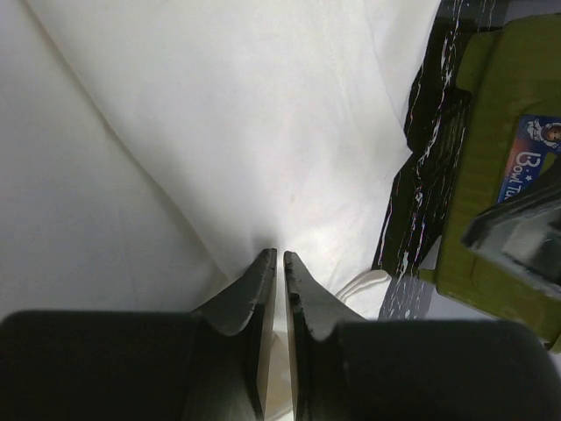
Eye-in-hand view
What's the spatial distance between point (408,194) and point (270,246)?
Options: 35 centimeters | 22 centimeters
22 centimeters

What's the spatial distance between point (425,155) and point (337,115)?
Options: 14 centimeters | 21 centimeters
21 centimeters

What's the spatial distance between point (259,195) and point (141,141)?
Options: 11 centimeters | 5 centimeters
5 centimeters

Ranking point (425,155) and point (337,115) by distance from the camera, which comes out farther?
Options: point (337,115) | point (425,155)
point (425,155)

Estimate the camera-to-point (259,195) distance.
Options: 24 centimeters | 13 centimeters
13 centimeters

